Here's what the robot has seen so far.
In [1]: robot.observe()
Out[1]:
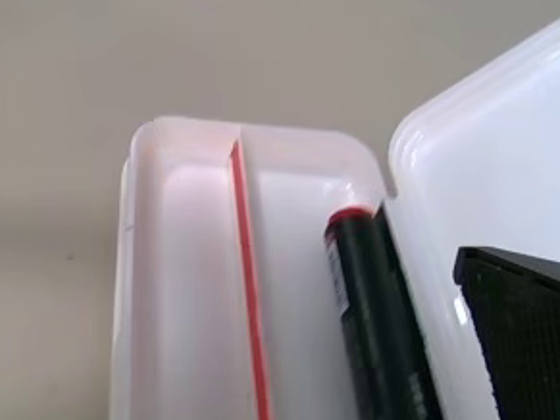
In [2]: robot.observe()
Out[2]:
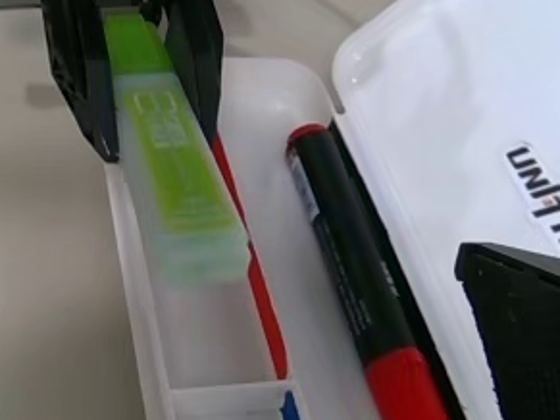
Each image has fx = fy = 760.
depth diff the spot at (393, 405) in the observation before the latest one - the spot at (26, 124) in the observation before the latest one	-64 mm
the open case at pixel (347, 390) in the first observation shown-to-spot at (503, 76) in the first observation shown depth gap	50 mm
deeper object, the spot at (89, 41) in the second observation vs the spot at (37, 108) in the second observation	the spot at (37, 108) in the second observation
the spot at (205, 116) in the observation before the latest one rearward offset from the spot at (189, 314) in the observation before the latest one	72 mm
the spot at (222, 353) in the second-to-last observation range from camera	226 mm
